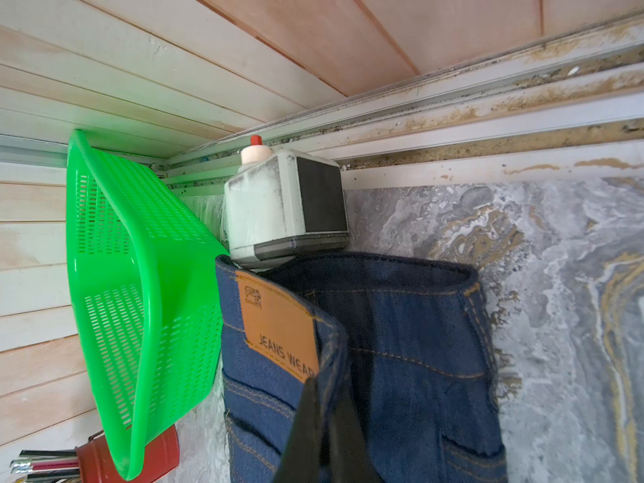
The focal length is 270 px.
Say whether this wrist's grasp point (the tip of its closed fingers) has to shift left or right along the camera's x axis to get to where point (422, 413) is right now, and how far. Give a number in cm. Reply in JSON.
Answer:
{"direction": "right", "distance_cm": 5.6}

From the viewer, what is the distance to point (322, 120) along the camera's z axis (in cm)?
24.8

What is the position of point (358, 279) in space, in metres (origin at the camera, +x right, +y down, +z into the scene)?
(0.024, 0.024, 0.180)

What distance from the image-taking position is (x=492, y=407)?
13.8 centimetres

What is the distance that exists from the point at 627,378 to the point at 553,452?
4.6 centimetres

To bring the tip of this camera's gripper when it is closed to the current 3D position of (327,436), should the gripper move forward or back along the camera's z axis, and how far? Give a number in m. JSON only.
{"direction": "back", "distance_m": 0.022}

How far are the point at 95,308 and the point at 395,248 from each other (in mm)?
506

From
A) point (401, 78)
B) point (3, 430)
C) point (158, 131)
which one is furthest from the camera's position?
point (3, 430)

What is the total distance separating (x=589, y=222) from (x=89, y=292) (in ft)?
2.032

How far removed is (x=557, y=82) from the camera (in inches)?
5.39

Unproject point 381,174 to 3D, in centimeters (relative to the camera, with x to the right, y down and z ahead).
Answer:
(4.1, -4.3, 18.7)

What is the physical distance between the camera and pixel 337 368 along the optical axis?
0.090 m

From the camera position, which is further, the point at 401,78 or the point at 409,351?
the point at 401,78

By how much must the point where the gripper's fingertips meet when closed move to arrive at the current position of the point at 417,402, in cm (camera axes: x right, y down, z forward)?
(5.5, 3.6, 6.0)

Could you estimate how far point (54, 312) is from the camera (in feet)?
1.484

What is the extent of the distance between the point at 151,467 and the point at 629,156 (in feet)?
1.963

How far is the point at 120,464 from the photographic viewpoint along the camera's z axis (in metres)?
0.291

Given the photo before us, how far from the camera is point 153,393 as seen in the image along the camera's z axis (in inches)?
9.24

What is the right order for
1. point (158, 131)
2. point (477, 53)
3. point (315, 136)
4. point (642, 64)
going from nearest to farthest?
1. point (642, 64)
2. point (477, 53)
3. point (315, 136)
4. point (158, 131)

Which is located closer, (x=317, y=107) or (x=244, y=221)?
(x=244, y=221)

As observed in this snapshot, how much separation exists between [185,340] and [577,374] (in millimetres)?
267

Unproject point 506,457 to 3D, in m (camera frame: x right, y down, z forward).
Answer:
(0.094, 0.102, 0.138)

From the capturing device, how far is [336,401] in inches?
3.11

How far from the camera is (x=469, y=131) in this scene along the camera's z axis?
6.16 inches

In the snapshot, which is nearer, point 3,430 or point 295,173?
point 295,173

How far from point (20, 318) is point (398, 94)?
0.615 meters

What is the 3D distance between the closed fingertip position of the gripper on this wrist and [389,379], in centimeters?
8.6
